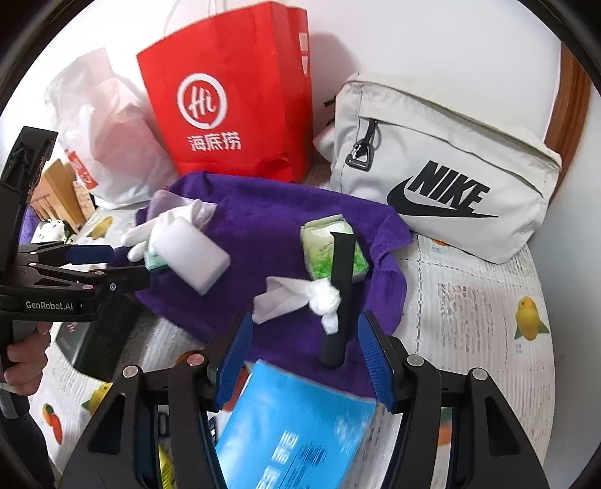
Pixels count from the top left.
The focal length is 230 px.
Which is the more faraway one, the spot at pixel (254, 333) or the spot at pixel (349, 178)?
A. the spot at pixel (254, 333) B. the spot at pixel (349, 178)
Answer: B
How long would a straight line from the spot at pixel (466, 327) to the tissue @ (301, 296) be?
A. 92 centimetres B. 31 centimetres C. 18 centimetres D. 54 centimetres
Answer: C
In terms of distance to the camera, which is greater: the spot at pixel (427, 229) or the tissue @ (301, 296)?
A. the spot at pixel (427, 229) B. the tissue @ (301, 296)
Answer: A
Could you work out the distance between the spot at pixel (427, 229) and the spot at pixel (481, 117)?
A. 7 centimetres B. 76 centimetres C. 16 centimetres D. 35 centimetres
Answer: C
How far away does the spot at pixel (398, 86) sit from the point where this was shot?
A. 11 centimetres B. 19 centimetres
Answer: B
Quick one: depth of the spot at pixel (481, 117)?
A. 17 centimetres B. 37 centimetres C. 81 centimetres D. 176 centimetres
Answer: A
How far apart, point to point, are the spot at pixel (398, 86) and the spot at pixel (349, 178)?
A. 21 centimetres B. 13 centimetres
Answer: B
